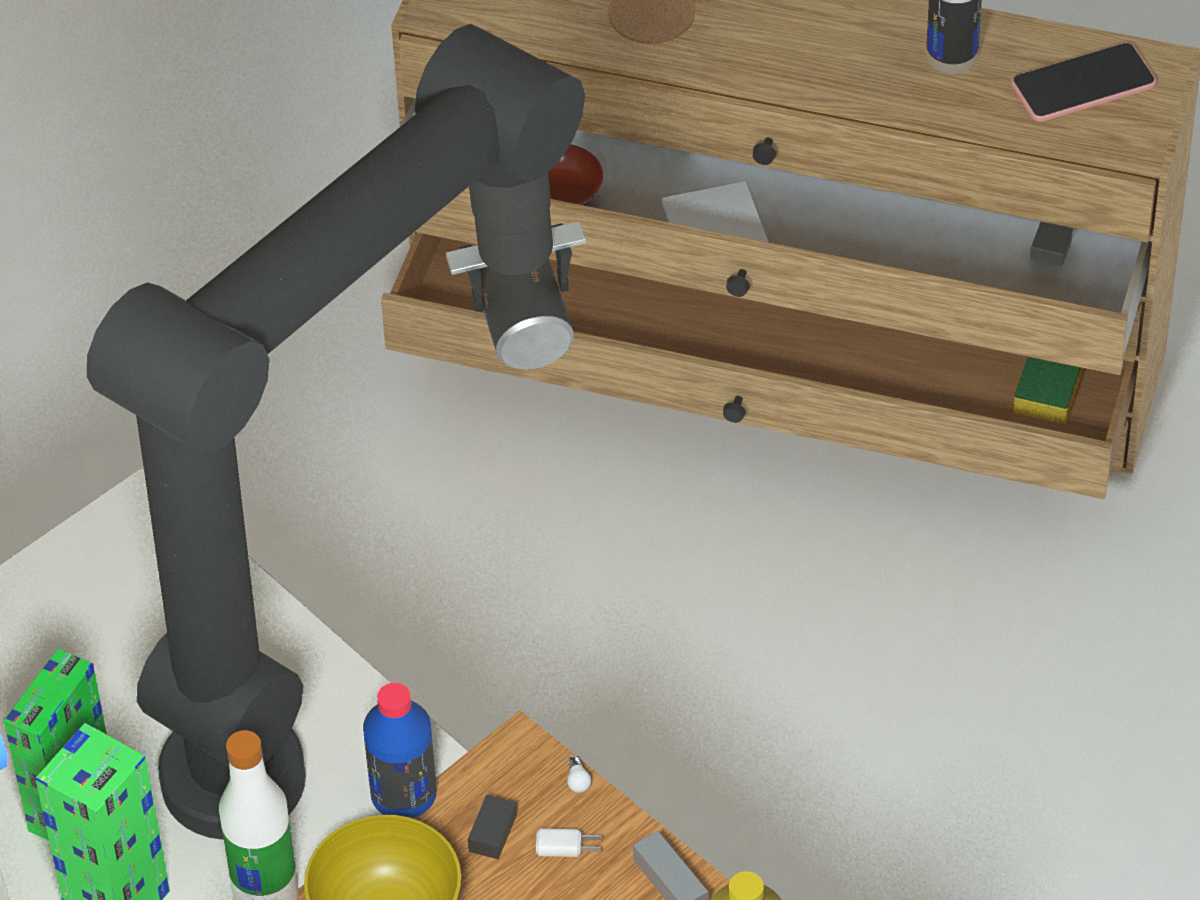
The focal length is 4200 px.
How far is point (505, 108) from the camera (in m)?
3.647
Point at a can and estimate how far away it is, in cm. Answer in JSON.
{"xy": [526, 317], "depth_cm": 387.7}
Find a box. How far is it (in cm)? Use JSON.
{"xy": [102, 821], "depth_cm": 364.9}
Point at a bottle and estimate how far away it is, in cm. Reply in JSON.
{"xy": [256, 826], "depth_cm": 369.8}
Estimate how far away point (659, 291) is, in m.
5.094
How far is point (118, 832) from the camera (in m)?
3.685
